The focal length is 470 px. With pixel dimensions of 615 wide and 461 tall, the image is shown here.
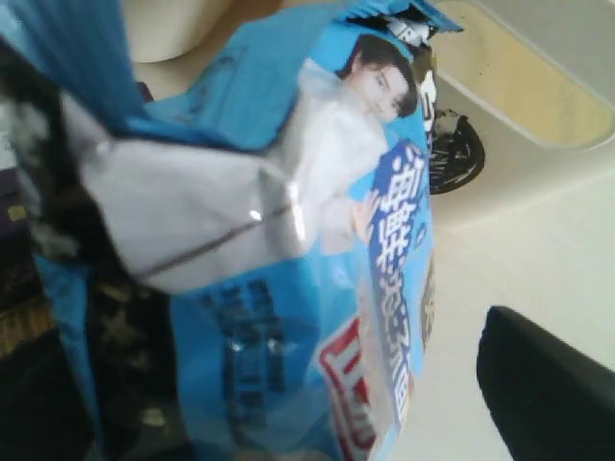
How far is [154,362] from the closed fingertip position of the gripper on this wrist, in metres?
0.053

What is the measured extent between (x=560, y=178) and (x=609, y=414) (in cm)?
15.8

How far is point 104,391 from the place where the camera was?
75 millimetres

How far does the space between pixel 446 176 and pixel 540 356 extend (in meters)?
0.143

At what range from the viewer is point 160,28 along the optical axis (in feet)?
0.660

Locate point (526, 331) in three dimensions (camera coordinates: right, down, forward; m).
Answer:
(0.044, 0.024, 0.095)

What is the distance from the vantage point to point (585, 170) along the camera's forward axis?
0.198 meters

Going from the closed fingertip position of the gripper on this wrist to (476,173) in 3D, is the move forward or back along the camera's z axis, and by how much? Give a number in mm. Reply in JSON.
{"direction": "forward", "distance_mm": 95}

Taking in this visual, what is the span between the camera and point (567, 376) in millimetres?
82

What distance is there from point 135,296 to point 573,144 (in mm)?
176

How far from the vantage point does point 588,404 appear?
73 millimetres

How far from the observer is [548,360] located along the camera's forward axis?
0.285 feet

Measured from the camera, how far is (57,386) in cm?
7.8

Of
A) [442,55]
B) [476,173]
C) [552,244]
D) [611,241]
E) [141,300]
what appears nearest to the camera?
[141,300]

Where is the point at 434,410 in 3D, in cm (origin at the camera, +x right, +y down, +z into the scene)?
(5.7, 8.8, 20.9)

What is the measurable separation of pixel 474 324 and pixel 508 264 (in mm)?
176

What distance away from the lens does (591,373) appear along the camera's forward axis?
80mm

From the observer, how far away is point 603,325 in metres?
0.277

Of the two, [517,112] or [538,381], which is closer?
[538,381]

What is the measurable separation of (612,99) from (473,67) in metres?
0.046

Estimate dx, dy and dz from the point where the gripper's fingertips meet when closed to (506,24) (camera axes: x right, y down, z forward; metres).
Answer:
(0.065, -0.091, 0.032)

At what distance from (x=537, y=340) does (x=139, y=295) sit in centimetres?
7.3

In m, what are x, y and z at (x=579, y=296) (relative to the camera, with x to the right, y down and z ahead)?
(0.159, 0.050, 0.278)

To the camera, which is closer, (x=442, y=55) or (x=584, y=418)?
(x=584, y=418)

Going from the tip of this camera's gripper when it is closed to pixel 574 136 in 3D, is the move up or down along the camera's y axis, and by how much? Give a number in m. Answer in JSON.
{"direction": "up", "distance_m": 0.059}

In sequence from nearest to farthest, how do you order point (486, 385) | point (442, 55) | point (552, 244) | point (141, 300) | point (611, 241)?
point (141, 300), point (486, 385), point (442, 55), point (552, 244), point (611, 241)

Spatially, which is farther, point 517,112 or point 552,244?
point 552,244
